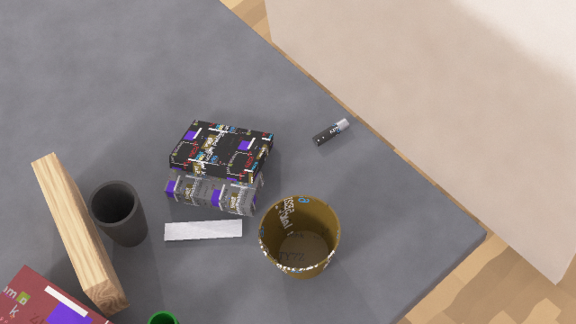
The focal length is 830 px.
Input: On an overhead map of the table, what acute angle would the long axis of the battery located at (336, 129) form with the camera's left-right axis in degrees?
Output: 33 deg
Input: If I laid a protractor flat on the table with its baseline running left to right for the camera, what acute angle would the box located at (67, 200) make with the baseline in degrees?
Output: 63 deg
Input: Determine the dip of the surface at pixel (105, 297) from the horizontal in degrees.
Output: 90 deg
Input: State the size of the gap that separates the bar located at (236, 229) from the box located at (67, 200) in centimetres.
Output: 7.0cm
